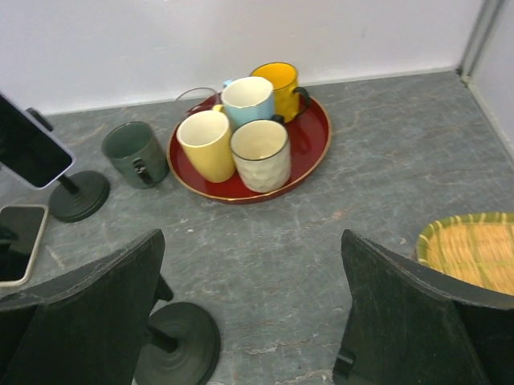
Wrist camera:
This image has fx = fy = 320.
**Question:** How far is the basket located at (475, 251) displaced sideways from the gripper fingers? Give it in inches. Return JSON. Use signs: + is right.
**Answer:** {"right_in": 11.0}

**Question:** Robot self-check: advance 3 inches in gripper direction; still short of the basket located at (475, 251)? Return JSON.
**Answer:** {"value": true}

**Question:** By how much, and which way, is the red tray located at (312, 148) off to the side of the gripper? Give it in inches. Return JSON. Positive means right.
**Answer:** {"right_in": 4.1}

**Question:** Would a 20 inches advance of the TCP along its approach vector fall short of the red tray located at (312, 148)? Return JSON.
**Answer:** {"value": false}

